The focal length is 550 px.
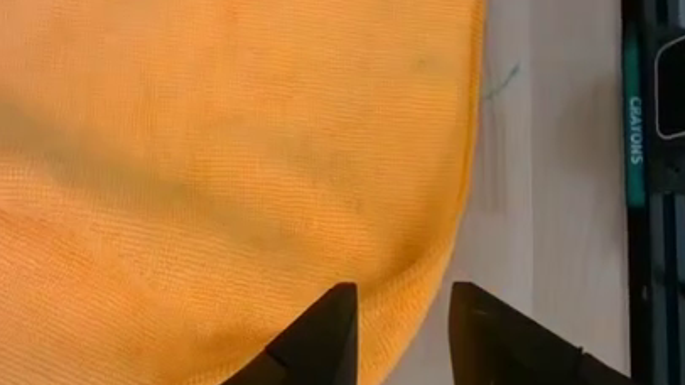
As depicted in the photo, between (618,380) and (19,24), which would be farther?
(19,24)

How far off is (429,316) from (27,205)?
15.4cm

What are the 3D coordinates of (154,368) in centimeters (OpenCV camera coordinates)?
(-6.8, 6.4, 19.6)

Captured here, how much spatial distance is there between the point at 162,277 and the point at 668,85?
0.23 meters

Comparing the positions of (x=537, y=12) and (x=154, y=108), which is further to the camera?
(x=537, y=12)

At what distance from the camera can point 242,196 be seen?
214mm

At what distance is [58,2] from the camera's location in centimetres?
21.7

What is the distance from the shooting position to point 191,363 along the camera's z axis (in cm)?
19.7

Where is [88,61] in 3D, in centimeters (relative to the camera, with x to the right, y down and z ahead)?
(-9.9, -5.1, 21.5)

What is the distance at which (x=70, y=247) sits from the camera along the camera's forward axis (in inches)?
7.93

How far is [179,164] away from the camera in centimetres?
21.3

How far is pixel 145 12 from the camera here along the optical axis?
0.22 metres

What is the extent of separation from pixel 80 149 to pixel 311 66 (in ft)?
0.32

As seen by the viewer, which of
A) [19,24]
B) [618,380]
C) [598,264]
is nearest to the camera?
[618,380]

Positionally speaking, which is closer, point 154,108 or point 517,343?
point 517,343

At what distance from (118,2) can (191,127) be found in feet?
0.19

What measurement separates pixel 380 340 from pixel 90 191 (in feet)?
0.39

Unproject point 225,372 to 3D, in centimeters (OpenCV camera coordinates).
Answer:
(-4.2, 6.5, 19.4)

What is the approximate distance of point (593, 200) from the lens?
0.802 feet

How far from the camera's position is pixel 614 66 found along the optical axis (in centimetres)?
25.9

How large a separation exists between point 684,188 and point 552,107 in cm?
6.9

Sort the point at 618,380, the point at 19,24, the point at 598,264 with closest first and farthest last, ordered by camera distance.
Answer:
1. the point at 618,380
2. the point at 19,24
3. the point at 598,264

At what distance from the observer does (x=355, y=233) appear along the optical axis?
8.59 inches
